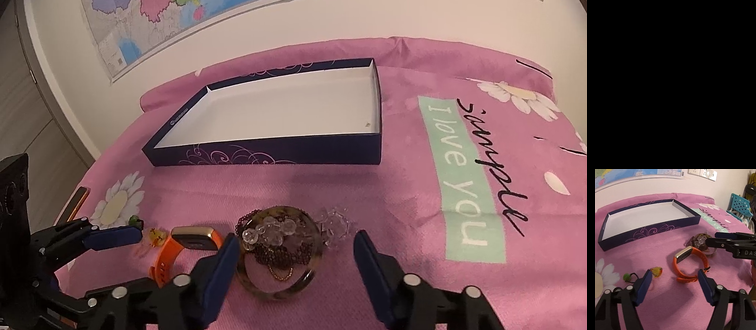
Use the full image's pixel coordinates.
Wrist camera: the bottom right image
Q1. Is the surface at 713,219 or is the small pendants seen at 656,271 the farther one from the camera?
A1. surface at 713,219

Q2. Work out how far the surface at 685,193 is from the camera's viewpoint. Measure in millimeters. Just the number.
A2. 431

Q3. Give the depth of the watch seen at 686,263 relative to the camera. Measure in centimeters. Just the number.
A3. 16.1

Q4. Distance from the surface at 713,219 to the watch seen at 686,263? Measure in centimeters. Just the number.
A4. 25.6

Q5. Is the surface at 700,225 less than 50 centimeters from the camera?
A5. yes

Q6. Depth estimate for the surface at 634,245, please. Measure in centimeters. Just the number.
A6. 17.6

